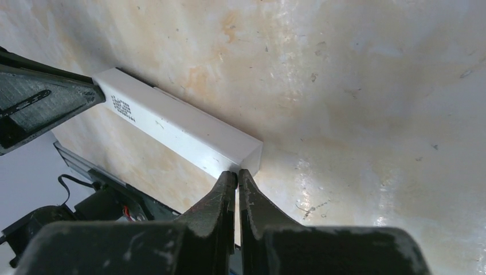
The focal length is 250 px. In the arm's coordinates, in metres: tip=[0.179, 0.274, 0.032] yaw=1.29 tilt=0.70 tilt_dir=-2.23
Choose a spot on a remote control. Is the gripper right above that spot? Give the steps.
Remote control: at (189, 132)
Where the gripper would land: (254, 158)
Error right in the picture ≈ -0.033 m
Error up in the picture ≈ 0.018 m
Picture right, in the arm's axes = (cos(yaw), sin(yaw)) = (cos(1.29), sin(1.29)) = (0.277, 0.961)
Picture up, in the arm's axes = (-sin(yaw), cos(yaw)) = (-0.961, 0.277)
Move = error right × picture right + error up × picture up = -0.033 × (0.277, 0.961) + 0.018 × (-0.961, 0.277) = (-0.026, -0.027) m
New position = tip + move = (0.179, 0.274) + (-0.026, -0.027) = (0.153, 0.247) m
Distance to move = √((-0.026)² + (-0.027)²) = 0.037 m
Lined up (within 0.02 m)? 0.037 ≥ 0.02, so no
